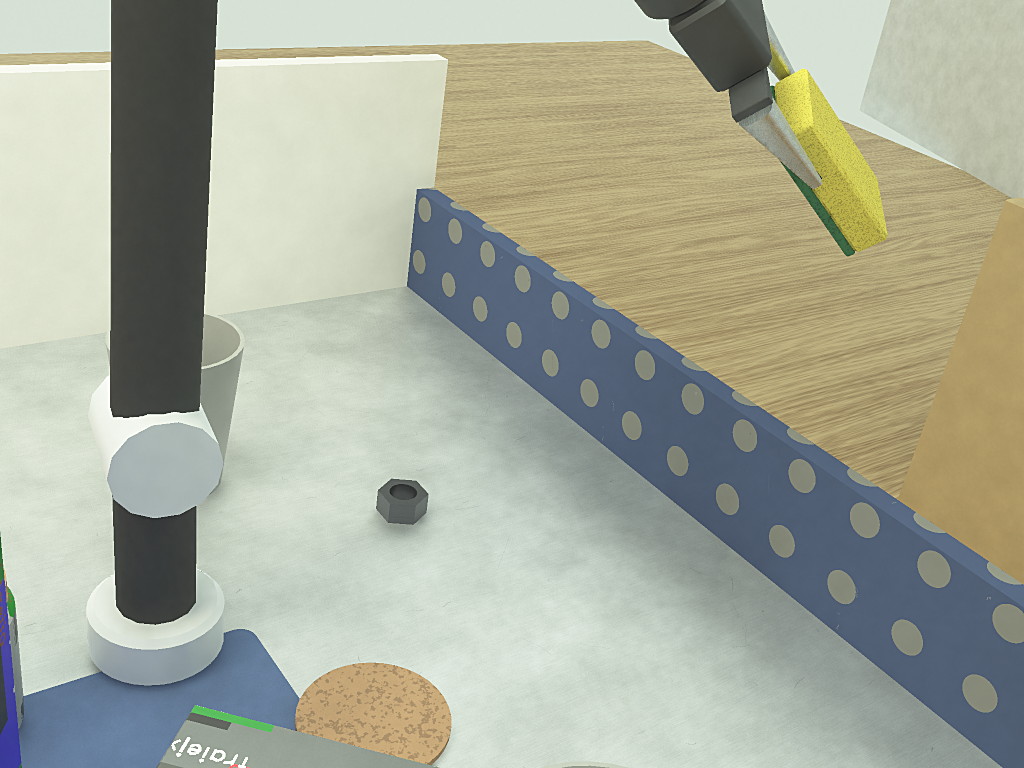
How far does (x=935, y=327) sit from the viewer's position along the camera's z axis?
3.462 m

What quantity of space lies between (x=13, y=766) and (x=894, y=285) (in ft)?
11.547

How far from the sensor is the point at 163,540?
2.098 feet

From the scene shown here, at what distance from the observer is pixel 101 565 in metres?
0.757

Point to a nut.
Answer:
(402, 501)

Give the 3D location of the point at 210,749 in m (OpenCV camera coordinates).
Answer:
(-0.109, 0.132, 0.422)

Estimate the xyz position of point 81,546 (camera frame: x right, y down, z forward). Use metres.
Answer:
(-0.285, 0.107, 0.771)

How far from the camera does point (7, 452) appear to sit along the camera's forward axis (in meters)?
0.851

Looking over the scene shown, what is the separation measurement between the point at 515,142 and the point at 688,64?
6.431 ft

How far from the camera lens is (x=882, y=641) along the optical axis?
0.768m

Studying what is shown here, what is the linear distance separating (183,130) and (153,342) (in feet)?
0.359

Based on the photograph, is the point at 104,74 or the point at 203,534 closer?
the point at 203,534

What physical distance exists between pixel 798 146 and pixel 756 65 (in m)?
0.054

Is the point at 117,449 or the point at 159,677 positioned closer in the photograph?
the point at 117,449

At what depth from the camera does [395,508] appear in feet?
2.735

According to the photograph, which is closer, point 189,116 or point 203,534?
point 189,116

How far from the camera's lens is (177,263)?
564mm

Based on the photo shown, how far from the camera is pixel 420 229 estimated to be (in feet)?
3.786
